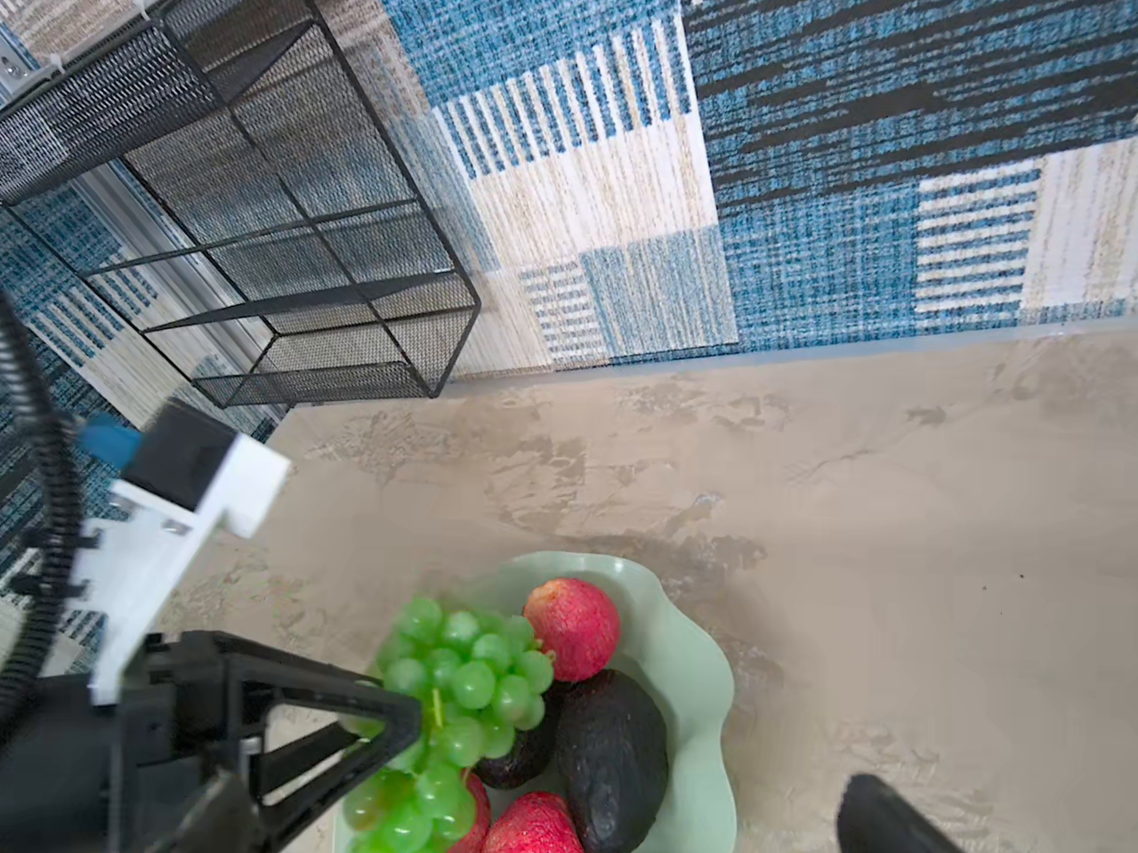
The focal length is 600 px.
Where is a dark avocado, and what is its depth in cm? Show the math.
Pixel: (611, 736)
Endpoints: (563, 780), (667, 747)
Size in the image = sqrt((667 - 563)**2 + (780 - 747)**2) = 109 px
Real size ~ 5.7 cm
Depth = focal length * real size / size in the image = 600 * 5.7 / 109 = 31.4 cm
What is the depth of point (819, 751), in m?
0.321
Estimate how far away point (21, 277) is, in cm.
62.2
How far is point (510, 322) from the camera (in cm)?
65.0
